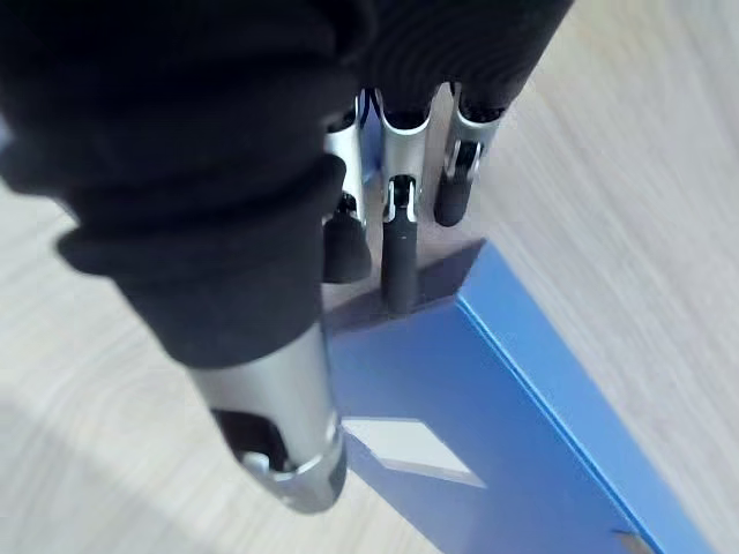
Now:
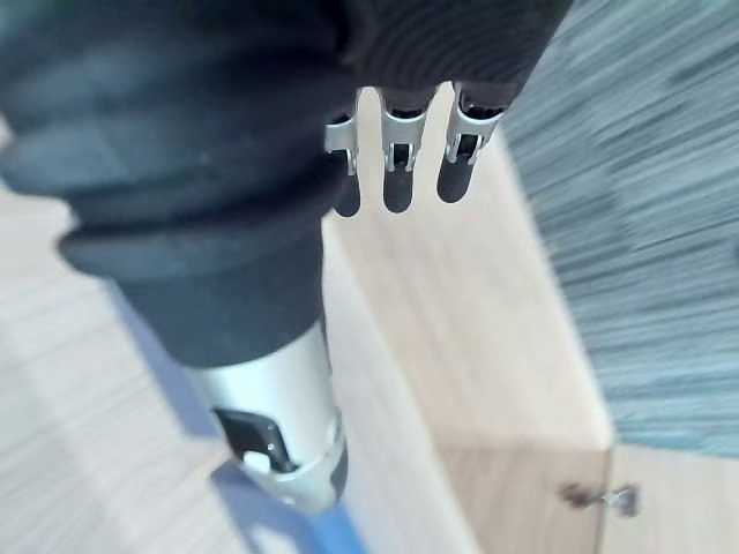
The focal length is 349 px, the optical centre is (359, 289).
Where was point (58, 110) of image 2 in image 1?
on the gripper
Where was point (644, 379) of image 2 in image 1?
out of view
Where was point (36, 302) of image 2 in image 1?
out of view
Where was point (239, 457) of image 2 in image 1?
on the gripper
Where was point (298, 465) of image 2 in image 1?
on the gripper
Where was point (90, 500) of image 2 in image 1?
out of view
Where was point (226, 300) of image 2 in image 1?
on the gripper
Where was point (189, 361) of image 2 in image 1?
on the gripper
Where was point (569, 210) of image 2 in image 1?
out of view
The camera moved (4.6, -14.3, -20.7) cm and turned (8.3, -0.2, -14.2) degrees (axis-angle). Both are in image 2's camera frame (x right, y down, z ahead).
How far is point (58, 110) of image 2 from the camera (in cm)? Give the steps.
Match in image 1: it moves with the camera, so can't triangulate
Depth by eye ≈ 4.0 cm
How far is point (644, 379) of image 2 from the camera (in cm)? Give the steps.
Match in image 1: out of view, so can't triangulate
Depth by eye ≈ 59.7 cm
